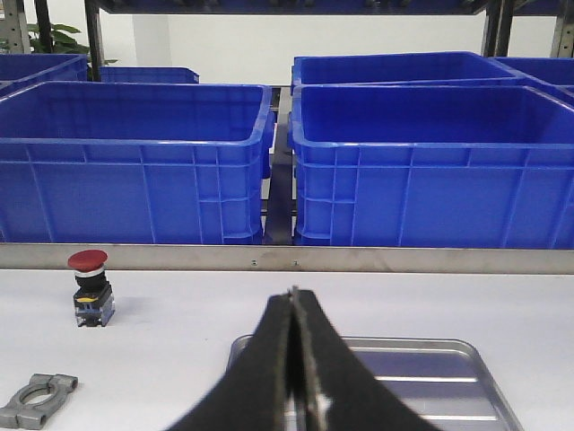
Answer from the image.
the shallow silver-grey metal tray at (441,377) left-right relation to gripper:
right
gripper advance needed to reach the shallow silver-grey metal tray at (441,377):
0.221 meters
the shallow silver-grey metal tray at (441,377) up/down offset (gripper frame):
down 0.212 meters
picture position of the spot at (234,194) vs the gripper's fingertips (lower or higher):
higher
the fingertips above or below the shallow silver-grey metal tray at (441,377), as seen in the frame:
above
